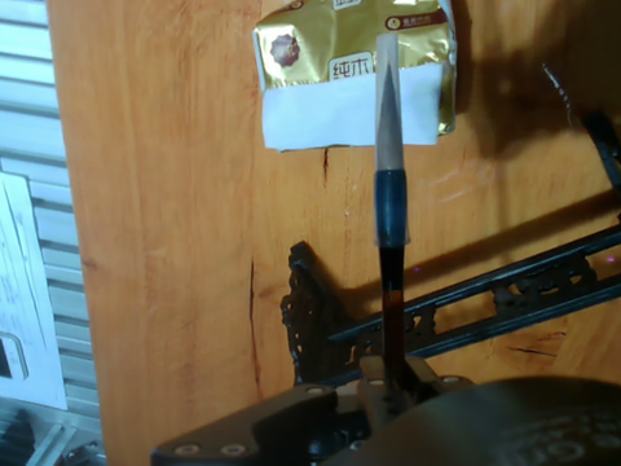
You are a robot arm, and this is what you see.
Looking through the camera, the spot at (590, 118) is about 16 in away.
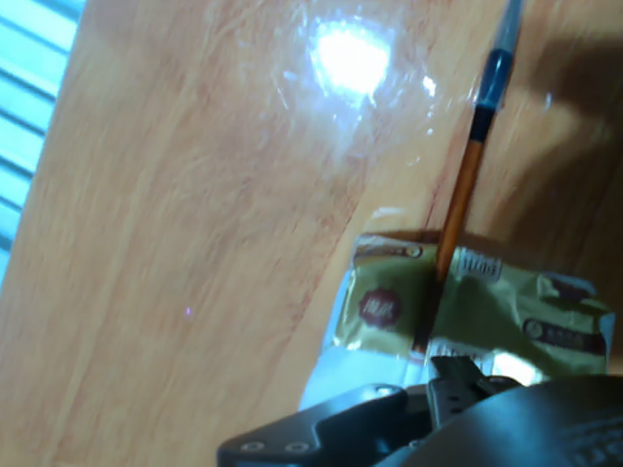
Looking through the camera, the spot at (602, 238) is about 11 in away.
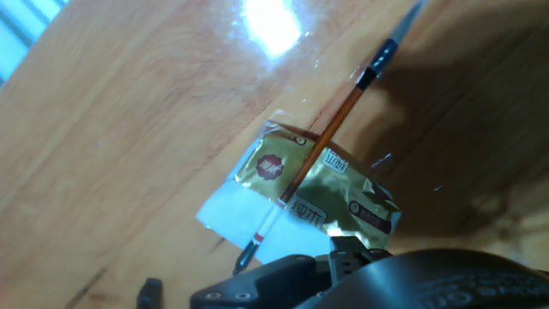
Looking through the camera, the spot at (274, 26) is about 12 in away.
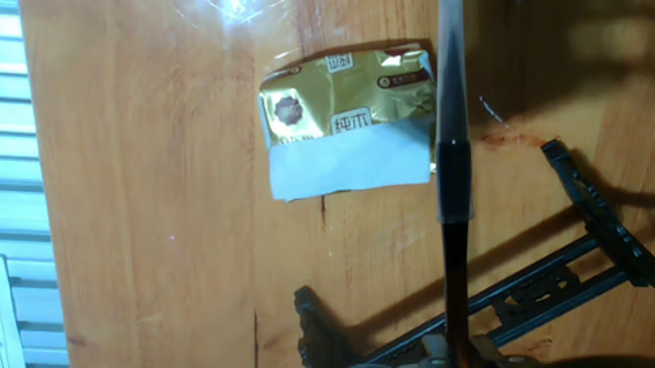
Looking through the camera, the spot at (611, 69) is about 18 in away.
